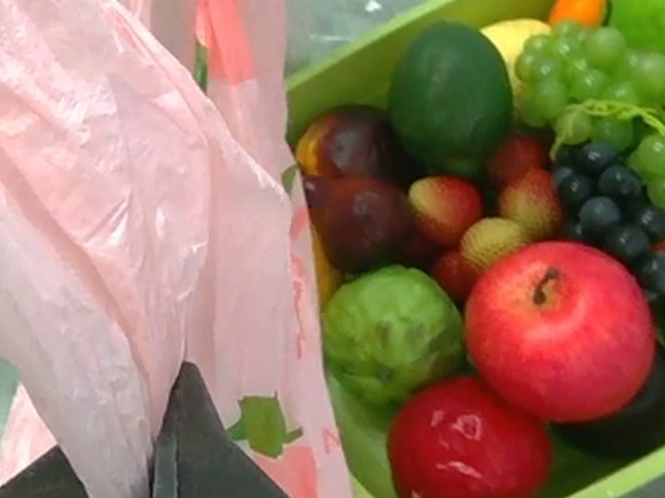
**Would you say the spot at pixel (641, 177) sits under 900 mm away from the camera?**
Yes

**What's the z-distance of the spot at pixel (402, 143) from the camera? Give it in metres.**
0.494 m or so.

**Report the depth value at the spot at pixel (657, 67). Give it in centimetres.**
Its depth is about 42.4 cm.

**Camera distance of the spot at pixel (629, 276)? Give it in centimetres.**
It's 39.3 cm away.

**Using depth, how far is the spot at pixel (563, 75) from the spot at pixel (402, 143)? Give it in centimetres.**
Just about 8.8 cm.

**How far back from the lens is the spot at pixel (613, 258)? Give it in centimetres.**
Close to 40.0 cm.

